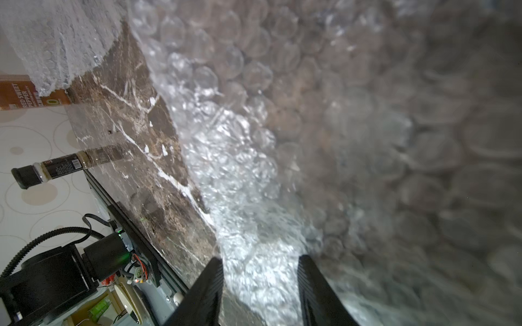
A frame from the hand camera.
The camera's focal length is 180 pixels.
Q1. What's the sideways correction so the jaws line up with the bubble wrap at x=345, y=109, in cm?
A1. That's 2.9 cm right.

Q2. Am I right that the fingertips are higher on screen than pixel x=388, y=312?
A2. Yes.

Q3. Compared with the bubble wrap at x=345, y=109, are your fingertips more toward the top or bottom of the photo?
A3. The fingertips are closer to the bottom edge than the bubble wrap at x=345, y=109.

